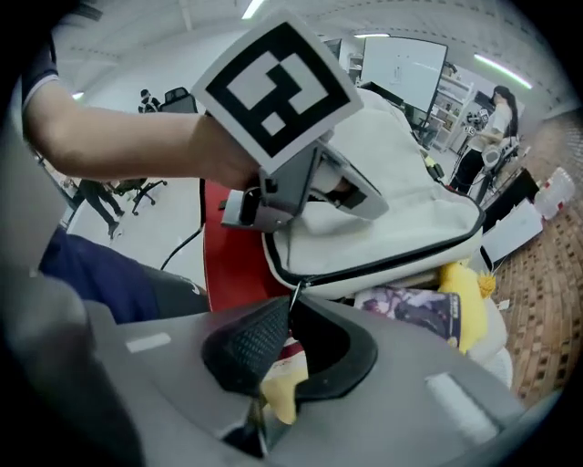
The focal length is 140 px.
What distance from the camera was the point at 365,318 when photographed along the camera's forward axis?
0.211 feet

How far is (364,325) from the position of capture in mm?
59

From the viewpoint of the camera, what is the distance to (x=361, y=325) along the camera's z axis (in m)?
0.060

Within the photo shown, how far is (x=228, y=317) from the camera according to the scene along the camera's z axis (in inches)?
2.58

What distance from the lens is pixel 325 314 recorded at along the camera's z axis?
0.077 metres

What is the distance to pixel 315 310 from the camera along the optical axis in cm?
8.3

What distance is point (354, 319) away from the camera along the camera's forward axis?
6.5 centimetres

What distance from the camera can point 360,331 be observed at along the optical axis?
0.182 feet

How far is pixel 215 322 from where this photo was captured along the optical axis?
5.8 centimetres
